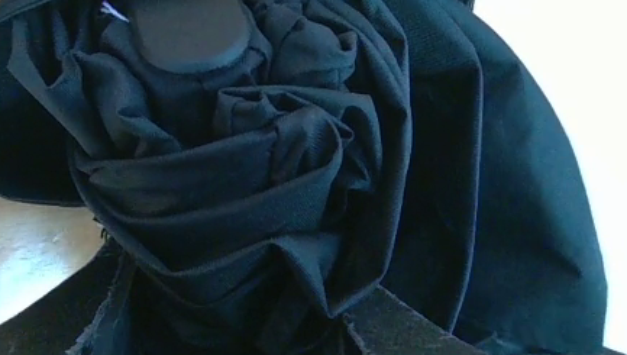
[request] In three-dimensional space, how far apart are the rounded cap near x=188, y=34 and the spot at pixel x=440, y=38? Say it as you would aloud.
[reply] two inches
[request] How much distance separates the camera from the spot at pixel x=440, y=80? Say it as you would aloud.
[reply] five inches
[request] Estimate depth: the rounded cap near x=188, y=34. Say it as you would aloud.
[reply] three inches
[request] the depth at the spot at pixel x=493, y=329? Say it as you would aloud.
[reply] six inches
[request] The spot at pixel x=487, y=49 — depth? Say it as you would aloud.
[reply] five inches
